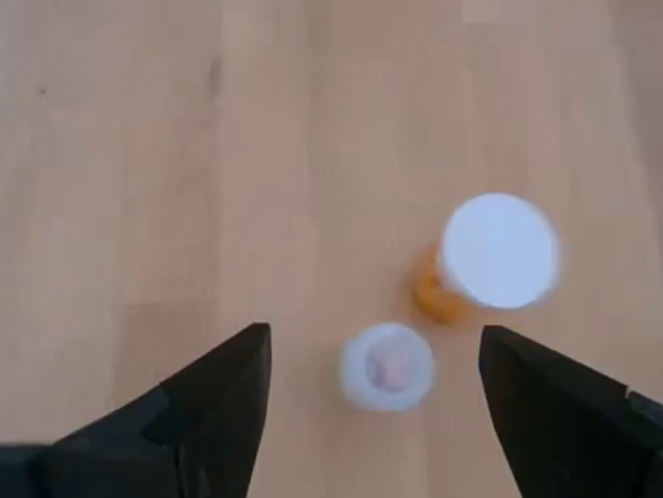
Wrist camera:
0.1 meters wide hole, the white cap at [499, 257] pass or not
Yes.
